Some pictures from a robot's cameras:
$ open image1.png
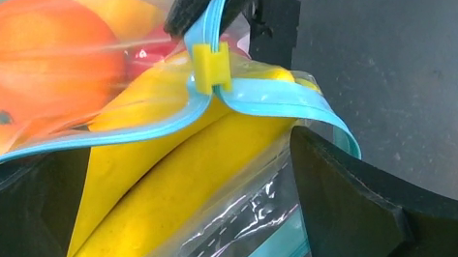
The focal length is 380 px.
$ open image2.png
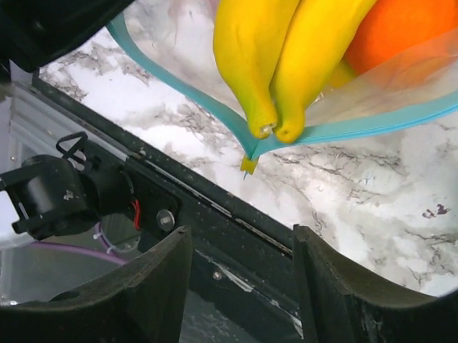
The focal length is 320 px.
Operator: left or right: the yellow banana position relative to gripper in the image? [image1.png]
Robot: left
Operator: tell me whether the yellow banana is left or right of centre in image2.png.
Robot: right
